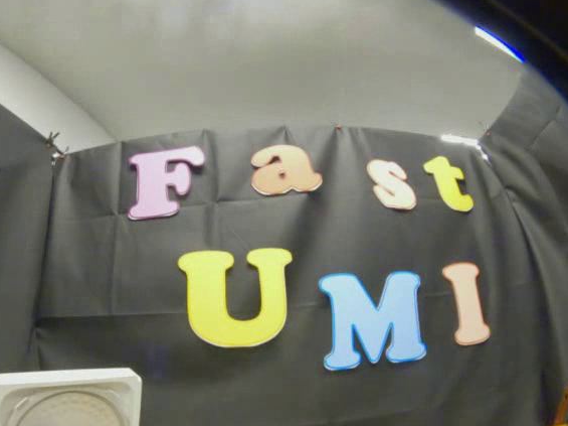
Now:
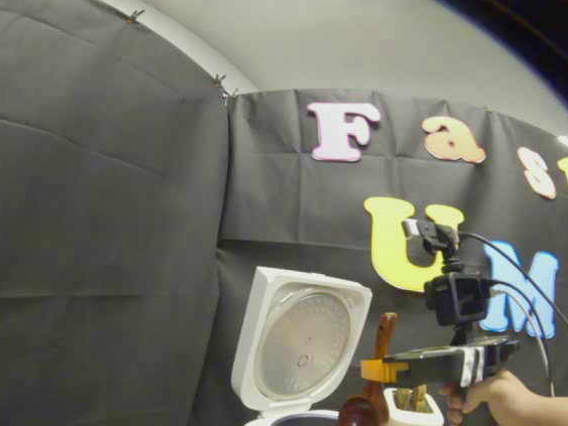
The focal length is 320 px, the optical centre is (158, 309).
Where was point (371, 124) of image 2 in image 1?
[193, 169]
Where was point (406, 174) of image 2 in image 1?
[227, 220]
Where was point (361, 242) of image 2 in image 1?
[176, 304]
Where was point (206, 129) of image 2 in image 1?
[25, 199]
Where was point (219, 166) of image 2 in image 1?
[35, 238]
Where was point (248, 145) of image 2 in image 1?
[68, 211]
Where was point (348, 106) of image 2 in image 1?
[171, 153]
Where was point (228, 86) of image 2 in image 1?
[61, 144]
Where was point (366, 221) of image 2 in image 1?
[180, 280]
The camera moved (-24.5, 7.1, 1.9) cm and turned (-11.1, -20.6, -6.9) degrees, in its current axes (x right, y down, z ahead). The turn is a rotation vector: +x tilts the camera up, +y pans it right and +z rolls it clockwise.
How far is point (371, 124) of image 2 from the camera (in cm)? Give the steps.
Match in image 1: (193, 169)
Lens distortion: too large to triangulate
Depth by eye ~ 82.9 cm
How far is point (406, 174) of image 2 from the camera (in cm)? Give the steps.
Match in image 1: (227, 220)
Lens distortion: too large to triangulate
Depth by eye ~ 76.3 cm
